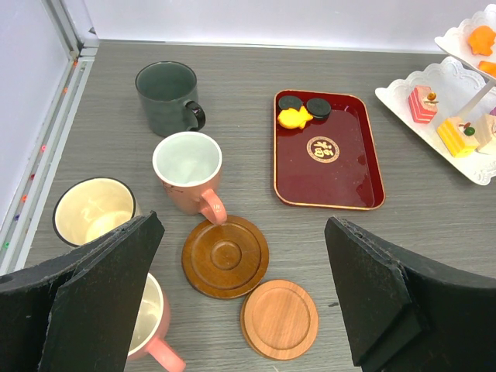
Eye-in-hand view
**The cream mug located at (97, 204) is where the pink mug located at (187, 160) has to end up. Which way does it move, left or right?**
left

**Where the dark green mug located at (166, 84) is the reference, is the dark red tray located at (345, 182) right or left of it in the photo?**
right

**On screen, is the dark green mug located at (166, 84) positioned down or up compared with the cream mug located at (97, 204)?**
up

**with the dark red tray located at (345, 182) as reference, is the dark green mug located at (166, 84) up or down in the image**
up

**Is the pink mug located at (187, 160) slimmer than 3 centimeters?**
No

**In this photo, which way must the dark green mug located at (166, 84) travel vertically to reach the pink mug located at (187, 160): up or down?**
down

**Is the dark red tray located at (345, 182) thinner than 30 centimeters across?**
Yes

